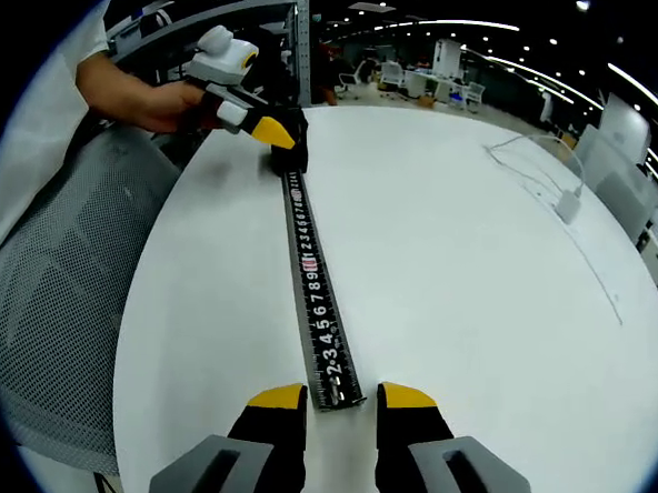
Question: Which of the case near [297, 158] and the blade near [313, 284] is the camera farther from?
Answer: The case

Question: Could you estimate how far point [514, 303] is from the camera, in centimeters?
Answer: 15.1 cm

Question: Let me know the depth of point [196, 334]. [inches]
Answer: 5.6 in

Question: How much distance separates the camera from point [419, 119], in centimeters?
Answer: 46.1 cm

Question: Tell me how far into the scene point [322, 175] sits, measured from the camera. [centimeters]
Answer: 27.3 cm

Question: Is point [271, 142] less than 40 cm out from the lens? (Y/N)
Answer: Y

